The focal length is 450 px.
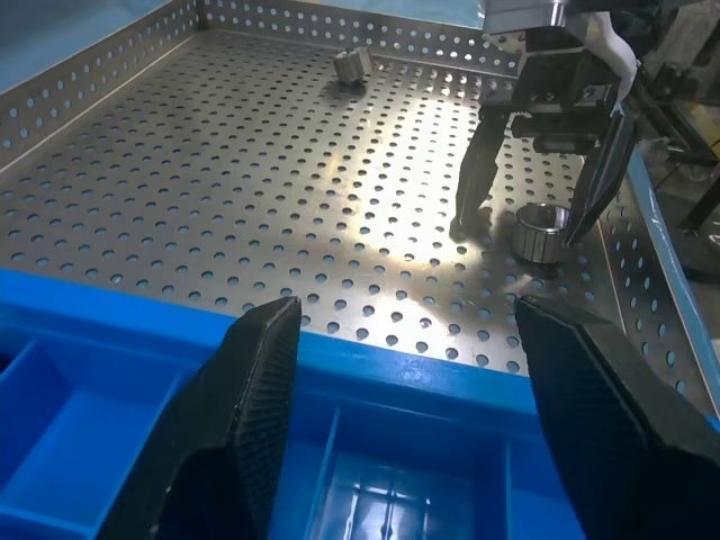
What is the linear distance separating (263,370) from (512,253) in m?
0.23

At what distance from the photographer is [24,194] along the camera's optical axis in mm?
283

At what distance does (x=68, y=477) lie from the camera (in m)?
0.15

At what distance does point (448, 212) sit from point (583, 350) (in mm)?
229

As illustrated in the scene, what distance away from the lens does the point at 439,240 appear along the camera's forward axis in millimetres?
275

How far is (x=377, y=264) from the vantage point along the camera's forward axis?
10.08 inches

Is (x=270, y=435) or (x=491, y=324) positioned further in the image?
(x=491, y=324)

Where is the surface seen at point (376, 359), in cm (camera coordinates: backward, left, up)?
(-14.5, -0.6, -2.8)

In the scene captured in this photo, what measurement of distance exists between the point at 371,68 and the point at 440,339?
1.008 ft

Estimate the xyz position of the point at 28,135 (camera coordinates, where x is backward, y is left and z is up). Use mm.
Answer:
(-311, 235, 99)

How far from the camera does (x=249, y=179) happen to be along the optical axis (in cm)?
30.7

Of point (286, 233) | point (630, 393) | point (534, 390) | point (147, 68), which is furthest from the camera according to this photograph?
point (147, 68)

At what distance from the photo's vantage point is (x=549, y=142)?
0.26 m

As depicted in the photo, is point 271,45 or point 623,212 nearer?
point 623,212

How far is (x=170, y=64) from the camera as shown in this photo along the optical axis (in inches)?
16.85

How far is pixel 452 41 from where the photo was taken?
18.25 inches

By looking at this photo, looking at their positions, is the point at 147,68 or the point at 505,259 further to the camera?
the point at 147,68

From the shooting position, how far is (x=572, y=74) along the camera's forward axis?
22.7 cm

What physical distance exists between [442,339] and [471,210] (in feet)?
0.34

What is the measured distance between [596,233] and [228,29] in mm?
443

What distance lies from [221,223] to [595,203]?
214 mm

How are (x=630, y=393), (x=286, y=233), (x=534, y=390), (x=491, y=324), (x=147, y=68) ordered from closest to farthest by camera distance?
(x=630, y=393) < (x=534, y=390) < (x=491, y=324) < (x=286, y=233) < (x=147, y=68)

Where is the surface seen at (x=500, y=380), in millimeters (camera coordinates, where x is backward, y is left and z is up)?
(-142, -46, -35)
